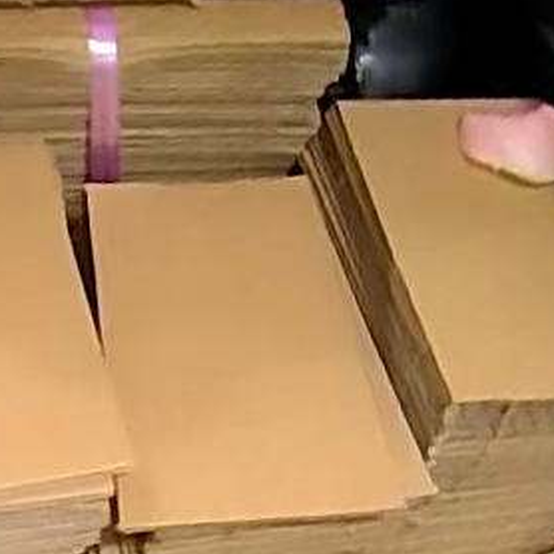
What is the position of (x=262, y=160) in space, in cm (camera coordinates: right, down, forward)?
(-0.6, -4.3, 42.3)

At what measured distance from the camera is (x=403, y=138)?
0.400 meters

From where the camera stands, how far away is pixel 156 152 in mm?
408

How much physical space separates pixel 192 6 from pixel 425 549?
0.197m

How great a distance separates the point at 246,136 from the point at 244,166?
15mm

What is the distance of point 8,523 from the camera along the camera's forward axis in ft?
0.976

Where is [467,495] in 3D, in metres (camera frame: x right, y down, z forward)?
(0.059, 0.068, 0.356)

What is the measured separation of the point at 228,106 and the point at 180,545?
162 millimetres

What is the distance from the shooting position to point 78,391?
0.320 metres

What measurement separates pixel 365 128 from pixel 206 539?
16.1cm

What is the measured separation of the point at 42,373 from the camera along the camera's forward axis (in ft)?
1.047

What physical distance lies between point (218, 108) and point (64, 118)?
0.054 metres

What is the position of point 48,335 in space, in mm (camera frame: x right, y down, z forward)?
(-67, 17, 324)

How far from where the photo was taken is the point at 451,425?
1.074ft

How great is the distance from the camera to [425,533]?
1.201ft

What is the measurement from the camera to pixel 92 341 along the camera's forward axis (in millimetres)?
329

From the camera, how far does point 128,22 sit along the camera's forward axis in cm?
37.7
